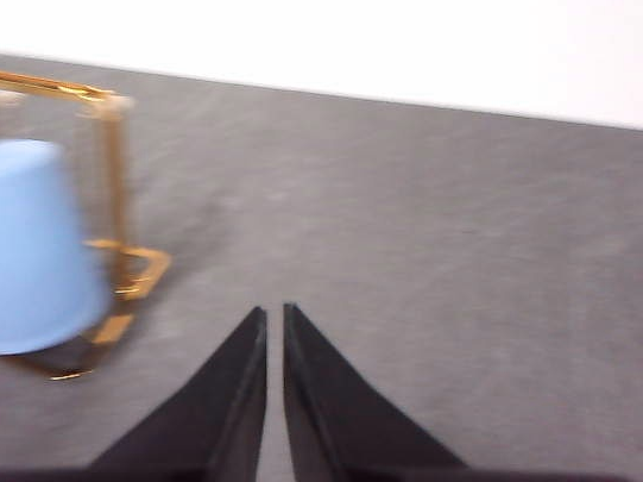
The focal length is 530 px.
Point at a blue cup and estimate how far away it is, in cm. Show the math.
Position in the image: (29, 279)
Edges: (17, 140), (34, 348)
Size in the image = √((34 - 17)² + (348 - 140)²) = 209 px
True size ≈ 12.1 cm
Depth = focal length × true size / size in the image = 530 × 12.1 / 209 = 30.7 cm
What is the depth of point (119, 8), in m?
0.784
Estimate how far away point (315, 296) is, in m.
0.419
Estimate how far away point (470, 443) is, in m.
0.318
